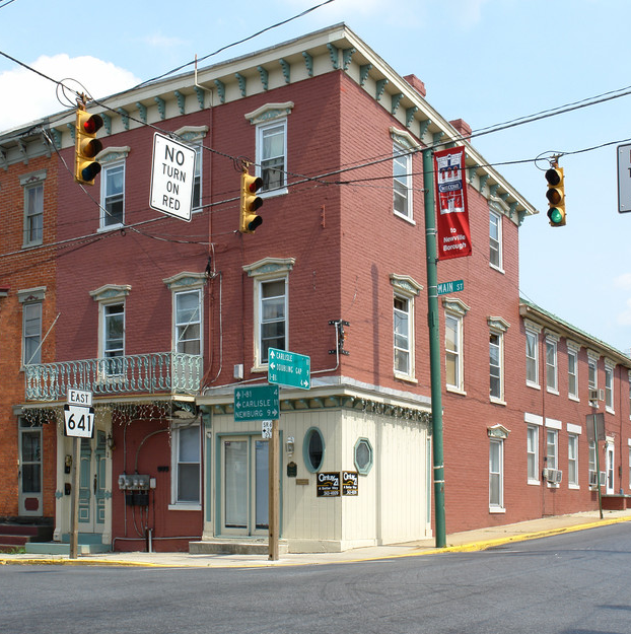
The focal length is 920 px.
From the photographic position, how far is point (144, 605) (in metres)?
10.1

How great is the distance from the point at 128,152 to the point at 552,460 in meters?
17.4

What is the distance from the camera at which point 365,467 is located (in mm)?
20218

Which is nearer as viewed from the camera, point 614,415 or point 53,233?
point 53,233

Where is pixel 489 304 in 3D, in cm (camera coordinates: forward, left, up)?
(2722, -515, 36)

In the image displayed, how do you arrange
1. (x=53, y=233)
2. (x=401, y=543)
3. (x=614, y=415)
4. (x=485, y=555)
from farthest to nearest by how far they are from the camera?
(x=614, y=415), (x=53, y=233), (x=401, y=543), (x=485, y=555)

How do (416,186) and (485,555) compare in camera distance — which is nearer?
(485,555)

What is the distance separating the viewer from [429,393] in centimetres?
2350

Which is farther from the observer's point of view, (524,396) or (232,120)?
(524,396)

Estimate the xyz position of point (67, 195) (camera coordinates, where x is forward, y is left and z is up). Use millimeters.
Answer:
(25200, 6747, 3314)

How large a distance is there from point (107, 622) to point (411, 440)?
1399cm

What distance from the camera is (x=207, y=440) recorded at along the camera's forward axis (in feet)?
70.7

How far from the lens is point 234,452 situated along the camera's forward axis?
21.3m

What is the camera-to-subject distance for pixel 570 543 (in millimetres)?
18524

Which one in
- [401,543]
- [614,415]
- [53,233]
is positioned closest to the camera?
[401,543]

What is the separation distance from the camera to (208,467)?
2143cm

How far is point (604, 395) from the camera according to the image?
119ft

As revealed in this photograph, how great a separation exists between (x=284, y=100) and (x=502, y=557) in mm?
11603

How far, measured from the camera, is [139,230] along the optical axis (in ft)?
76.7

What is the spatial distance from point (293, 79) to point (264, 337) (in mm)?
6014

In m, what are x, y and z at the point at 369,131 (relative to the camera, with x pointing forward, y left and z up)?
(21.79, -1.29, 4.40)

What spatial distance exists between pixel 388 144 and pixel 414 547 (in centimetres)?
959

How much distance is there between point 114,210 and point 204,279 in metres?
3.93
